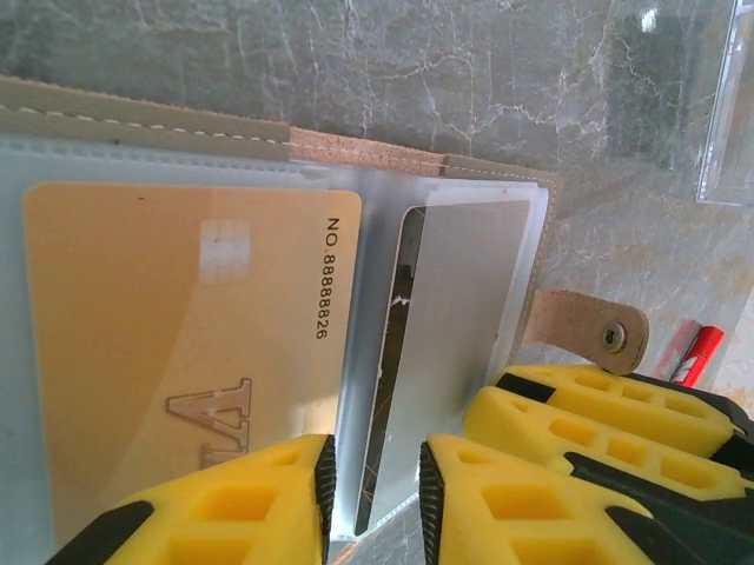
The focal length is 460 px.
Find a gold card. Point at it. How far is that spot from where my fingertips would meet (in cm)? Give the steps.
Where the fingertips would meet: pixel (377, 455), depth ≈ 9.4 cm
Gold card: pixel (190, 305), depth ≈ 7.4 cm
Forward = object depth − fingertip depth = 7.4 − 9.4 = -2.0 cm
Right of the fingertips ≈ -3.0 cm
Down from the fingertips ≈ -3.1 cm
Total distance = √(forward² + right² + down²) = √((-2.0)² + (-3.0)² + (-3.1)²) = 4.8 cm
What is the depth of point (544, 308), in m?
0.161
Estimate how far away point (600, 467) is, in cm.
10.1
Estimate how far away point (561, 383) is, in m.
0.140
